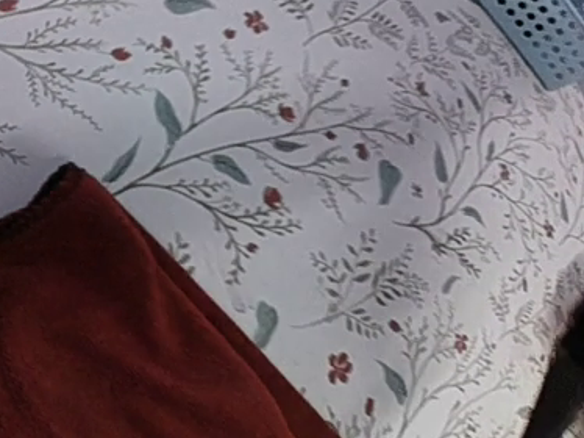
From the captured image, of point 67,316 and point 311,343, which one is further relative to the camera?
point 311,343

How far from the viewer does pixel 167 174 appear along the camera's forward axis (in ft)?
0.78

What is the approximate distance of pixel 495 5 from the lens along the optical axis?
48.1cm

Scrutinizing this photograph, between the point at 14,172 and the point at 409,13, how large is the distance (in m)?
0.33

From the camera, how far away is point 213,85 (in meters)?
0.27

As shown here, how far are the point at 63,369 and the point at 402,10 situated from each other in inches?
13.90

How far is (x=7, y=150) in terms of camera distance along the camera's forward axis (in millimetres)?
195

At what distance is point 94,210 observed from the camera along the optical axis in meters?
0.20

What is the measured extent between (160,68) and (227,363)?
144mm

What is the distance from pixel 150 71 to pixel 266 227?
95mm

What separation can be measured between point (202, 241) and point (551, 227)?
13.53 inches

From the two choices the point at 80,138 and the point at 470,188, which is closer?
the point at 80,138

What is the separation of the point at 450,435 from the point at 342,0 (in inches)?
11.63

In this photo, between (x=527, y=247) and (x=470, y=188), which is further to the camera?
(x=527, y=247)

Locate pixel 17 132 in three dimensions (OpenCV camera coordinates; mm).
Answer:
(-114, -36, 199)

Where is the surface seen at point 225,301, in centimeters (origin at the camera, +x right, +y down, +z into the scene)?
(-3.0, 3.7, 23.6)

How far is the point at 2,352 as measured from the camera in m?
0.17

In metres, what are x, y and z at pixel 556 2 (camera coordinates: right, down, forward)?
(0.261, -0.206, 0.447)

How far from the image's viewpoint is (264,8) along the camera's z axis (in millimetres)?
304

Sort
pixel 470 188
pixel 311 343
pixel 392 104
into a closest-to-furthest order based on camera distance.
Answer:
pixel 311 343 → pixel 392 104 → pixel 470 188

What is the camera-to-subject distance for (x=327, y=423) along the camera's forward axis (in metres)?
0.24

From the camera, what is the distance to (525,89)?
49.2 cm

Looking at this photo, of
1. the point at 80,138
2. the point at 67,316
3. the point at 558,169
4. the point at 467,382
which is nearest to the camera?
the point at 67,316
